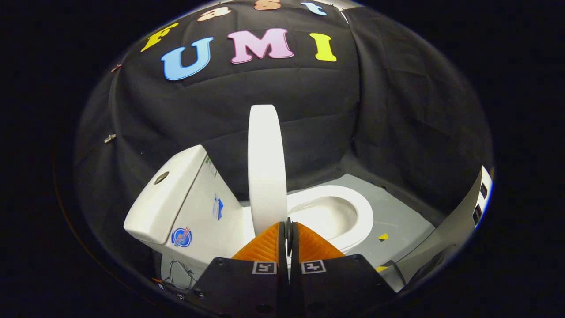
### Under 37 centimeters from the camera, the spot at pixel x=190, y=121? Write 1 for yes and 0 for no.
0

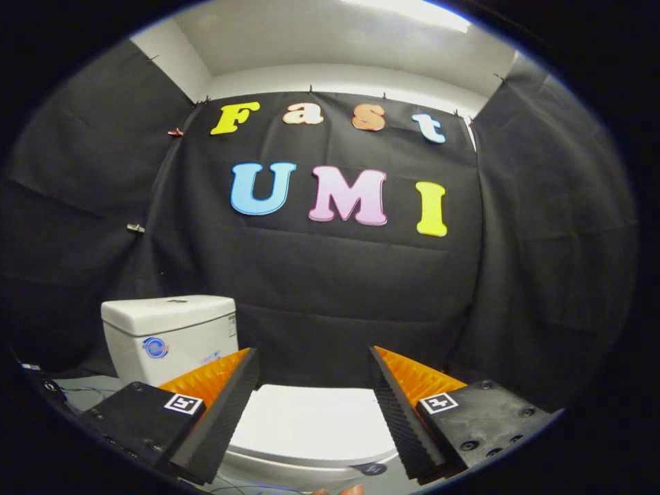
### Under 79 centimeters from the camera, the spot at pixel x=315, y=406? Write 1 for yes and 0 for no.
1

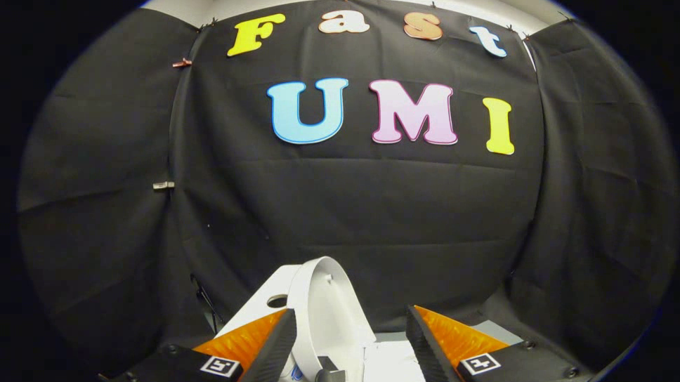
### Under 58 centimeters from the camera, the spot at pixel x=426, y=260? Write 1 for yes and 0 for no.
0

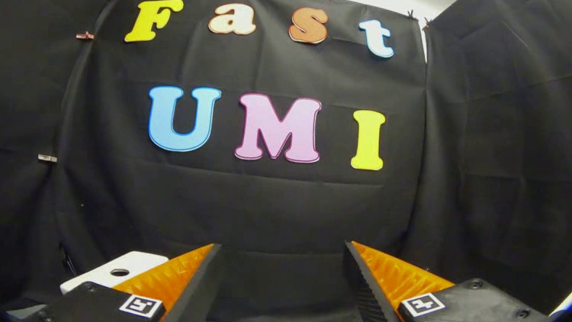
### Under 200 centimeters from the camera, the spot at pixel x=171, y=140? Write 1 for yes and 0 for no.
1

